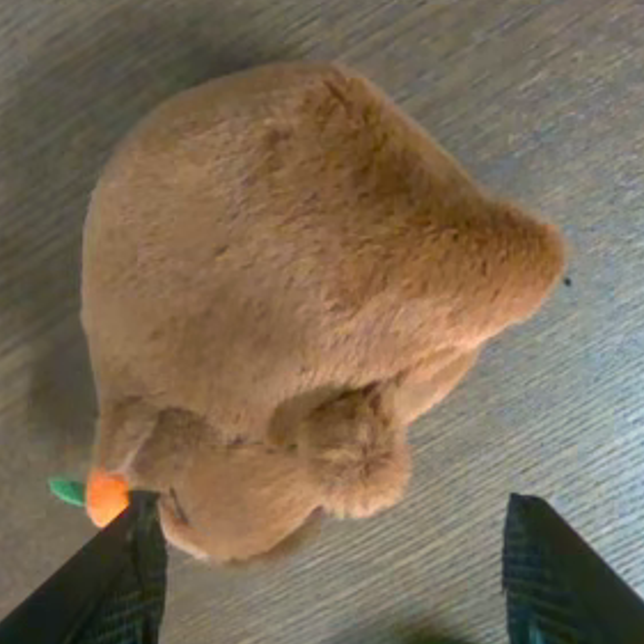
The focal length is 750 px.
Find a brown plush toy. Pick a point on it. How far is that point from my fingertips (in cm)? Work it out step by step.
Where the fingertips would meet: pixel (312, 540), depth ≈ 9.5 cm
Brown plush toy: pixel (308, 271), depth ≈ 13.4 cm
Forward = object depth − fingertip depth = 13.4 − 9.5 = 3.9 cm
Right of the fingertips ≈ -0.1 cm
Down from the fingertips ≈ -3.4 cm
Straight-line distance = √(forward² + right² + down²) = √(3.9² + (-0.1)² + (-3.4)²) = 5.2 cm
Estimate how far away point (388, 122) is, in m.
0.143
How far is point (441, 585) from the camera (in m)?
0.220
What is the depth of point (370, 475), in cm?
13.8
